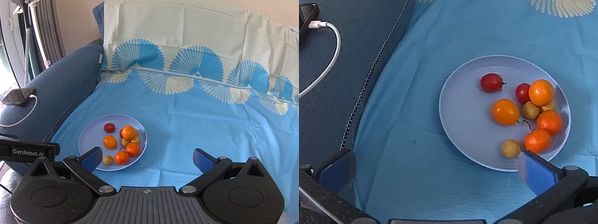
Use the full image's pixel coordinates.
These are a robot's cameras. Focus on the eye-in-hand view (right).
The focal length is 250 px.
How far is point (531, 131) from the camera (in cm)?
30.6
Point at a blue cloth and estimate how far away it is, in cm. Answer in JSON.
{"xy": [479, 35], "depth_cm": 45.2}
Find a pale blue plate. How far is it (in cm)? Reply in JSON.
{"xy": [462, 115], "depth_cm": 34.9}
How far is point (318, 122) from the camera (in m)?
0.252
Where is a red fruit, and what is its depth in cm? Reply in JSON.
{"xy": [491, 82], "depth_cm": 36.5}
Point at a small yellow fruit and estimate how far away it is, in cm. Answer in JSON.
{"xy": [510, 148], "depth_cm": 30.5}
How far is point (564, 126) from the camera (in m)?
0.319
